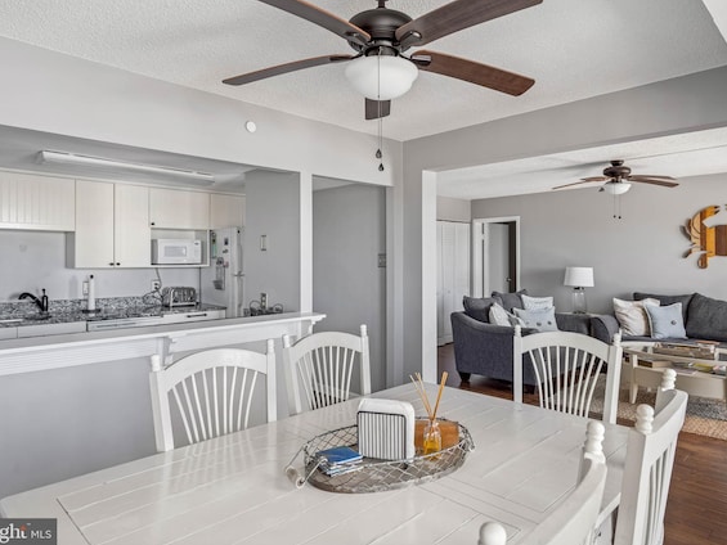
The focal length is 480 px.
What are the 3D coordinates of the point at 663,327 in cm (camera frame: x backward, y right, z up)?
(-552, 350, -64)

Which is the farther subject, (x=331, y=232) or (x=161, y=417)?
(x=331, y=232)

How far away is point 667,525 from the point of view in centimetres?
241

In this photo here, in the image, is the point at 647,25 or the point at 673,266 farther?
the point at 673,266

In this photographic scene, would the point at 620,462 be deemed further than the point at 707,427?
No

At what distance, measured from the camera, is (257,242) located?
4233mm

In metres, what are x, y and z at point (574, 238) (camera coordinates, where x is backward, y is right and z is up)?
(-7.07, 3.14, 0.51)

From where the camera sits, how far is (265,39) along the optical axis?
2355 millimetres

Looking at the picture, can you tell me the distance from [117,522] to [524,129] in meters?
3.36

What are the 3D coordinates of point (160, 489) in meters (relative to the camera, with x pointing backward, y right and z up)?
(-1.30, -0.54, -0.58)

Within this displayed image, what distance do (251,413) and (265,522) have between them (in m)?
2.26

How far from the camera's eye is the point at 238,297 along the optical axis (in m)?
5.23

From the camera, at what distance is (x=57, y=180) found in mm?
4565

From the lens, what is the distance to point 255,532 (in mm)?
1082

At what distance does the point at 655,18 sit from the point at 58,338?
10.5ft

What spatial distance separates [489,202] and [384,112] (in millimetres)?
5878

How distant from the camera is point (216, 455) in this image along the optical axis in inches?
59.7

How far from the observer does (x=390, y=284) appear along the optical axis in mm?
4373

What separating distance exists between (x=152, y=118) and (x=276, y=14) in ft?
3.84

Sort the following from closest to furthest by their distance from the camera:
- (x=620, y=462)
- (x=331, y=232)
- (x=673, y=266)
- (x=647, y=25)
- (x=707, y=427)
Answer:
1. (x=620, y=462)
2. (x=647, y=25)
3. (x=707, y=427)
4. (x=331, y=232)
5. (x=673, y=266)

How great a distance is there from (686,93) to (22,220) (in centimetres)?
522

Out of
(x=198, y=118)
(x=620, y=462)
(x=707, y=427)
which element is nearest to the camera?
(x=620, y=462)

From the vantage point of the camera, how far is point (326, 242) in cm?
512
